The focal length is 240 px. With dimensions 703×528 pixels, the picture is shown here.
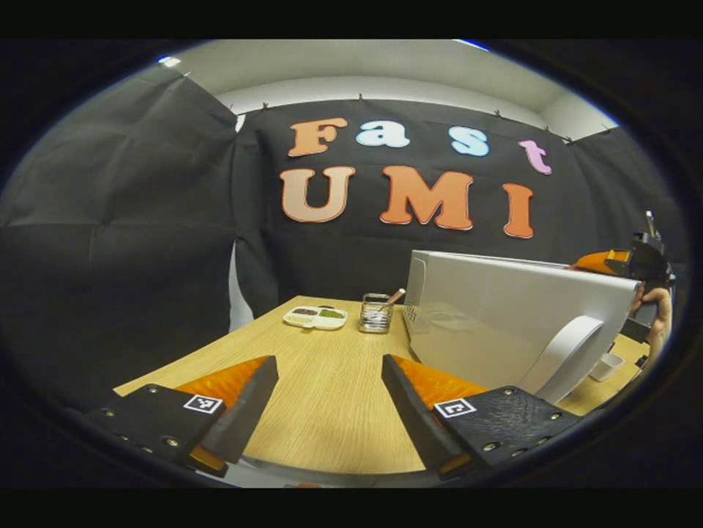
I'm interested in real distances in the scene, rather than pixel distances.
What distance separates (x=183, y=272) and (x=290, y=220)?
523mm

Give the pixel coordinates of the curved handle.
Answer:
[565,356]

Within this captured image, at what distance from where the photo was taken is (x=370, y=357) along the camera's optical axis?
0.449m

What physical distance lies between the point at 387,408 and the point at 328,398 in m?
0.089

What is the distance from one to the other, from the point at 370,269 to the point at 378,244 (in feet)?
0.398

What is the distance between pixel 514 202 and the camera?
33.53 inches

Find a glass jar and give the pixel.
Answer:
(376, 314)

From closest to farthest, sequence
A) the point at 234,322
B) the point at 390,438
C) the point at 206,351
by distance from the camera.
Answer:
1. the point at 390,438
2. the point at 206,351
3. the point at 234,322

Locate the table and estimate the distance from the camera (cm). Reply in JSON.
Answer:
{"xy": [313, 381], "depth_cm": 33.4}

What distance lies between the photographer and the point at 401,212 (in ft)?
3.012

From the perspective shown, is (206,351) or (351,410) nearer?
(351,410)

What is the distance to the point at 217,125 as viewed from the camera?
33.69 inches

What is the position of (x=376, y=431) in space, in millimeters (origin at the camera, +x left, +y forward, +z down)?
(-39, 222, 237)

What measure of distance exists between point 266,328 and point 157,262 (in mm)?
511

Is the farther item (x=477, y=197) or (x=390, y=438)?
(x=477, y=197)

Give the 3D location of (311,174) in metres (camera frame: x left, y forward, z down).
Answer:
(0.171, 0.970, -0.454)

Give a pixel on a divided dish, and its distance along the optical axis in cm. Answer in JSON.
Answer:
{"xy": [315, 316], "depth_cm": 64.4}

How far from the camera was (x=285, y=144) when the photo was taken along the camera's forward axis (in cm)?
98.8

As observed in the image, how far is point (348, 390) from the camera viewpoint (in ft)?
1.053

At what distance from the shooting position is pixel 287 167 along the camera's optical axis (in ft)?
3.257

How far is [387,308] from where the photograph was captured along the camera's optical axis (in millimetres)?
591
